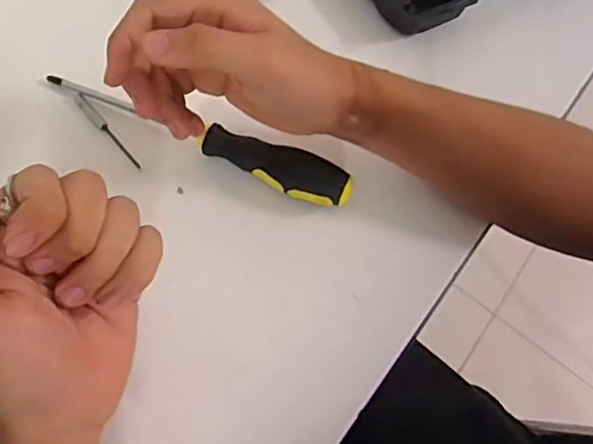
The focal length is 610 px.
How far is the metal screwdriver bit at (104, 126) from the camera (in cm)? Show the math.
Edge pixels: (76, 94), (138, 169)
Real size ≈ 7.0 cm
Size in the image = √((138 − 76)² + (169 − 94)²) = 97 px
Depth = focal length × real size ÷ size in the image = 610 × 7.0 ÷ 97 = 44.0 cm
